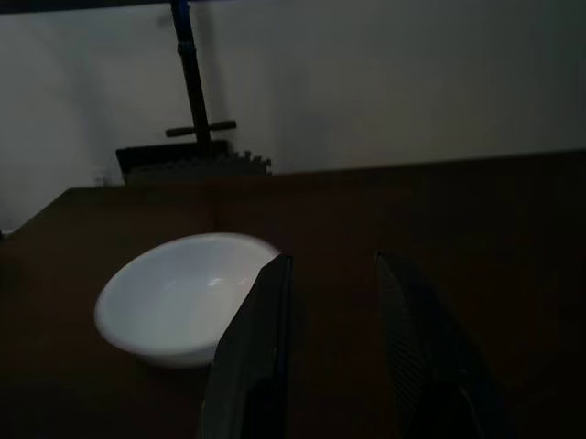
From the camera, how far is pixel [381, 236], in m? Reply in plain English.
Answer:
From where the picture was taken, pixel [381, 236] is about 0.420 meters away.
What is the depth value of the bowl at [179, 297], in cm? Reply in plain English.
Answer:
Relative to the camera, the bowl at [179, 297] sits at a depth of 33.3 centimeters.
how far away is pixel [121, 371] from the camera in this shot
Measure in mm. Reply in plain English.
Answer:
Pixel [121, 371] has a depth from the camera of 270 millimeters.
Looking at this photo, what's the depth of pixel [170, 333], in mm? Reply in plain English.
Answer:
Pixel [170, 333] has a depth from the camera of 298 millimeters.
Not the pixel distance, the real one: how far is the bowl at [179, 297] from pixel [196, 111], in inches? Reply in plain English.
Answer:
The 3D distance between the bowl at [179, 297] and pixel [196, 111] comes to 37.7 inches.
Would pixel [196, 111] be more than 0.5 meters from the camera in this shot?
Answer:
Yes.
